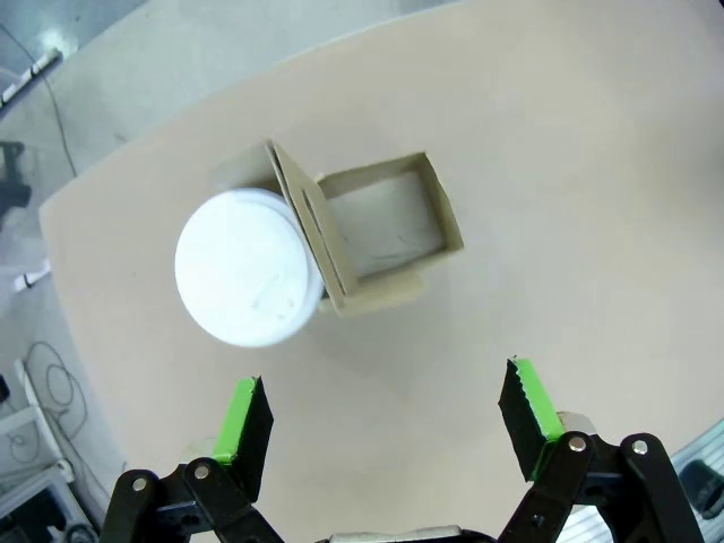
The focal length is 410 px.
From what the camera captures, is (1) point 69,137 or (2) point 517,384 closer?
(2) point 517,384

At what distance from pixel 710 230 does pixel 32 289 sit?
2.208 meters

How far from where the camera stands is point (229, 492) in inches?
3.30

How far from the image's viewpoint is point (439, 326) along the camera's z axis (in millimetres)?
398

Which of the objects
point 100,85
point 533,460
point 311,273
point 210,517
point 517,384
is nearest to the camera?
point 210,517

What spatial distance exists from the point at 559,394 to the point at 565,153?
25.5cm

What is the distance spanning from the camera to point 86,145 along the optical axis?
4.570 ft

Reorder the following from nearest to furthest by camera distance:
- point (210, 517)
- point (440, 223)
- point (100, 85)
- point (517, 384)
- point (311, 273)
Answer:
point (210, 517) < point (517, 384) < point (311, 273) < point (440, 223) < point (100, 85)

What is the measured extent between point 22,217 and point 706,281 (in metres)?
2.298

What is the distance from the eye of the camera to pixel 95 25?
1.357m

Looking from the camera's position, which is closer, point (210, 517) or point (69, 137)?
point (210, 517)

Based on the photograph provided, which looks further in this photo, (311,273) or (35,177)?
(35,177)

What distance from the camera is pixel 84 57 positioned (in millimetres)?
1370

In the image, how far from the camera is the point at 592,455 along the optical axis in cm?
8.2

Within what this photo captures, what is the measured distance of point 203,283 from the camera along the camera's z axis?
22.8cm

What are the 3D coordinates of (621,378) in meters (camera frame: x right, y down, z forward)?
(0.291, 0.113, 0.387)

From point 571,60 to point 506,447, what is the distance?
0.434 meters

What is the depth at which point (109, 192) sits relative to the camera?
41.5 centimetres

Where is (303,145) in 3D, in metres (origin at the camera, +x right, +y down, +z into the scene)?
(-0.058, -0.133, 0.397)

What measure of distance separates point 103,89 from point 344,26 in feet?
3.418

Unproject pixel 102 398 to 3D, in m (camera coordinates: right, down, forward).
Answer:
(-0.327, 0.153, 0.430)

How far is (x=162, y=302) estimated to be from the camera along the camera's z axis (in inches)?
16.39

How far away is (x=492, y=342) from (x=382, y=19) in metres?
1.309
